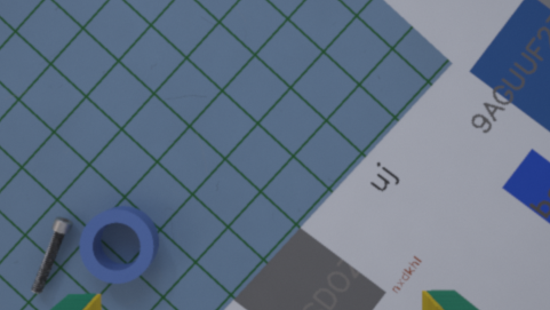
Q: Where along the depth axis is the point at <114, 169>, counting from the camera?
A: The camera is 36.2 centimeters from the point at <114, 169>.
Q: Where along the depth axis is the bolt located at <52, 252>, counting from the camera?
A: The camera is 35.3 centimeters from the bolt located at <52, 252>.
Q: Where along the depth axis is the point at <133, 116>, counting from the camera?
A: The camera is 36.1 centimeters from the point at <133, 116>.
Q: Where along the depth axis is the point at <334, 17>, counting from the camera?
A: The camera is 36.4 centimeters from the point at <334, 17>.
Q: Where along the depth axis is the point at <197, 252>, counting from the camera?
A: The camera is 36.5 centimeters from the point at <197, 252>.
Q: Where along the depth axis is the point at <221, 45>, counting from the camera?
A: The camera is 36.2 centimeters from the point at <221, 45>.
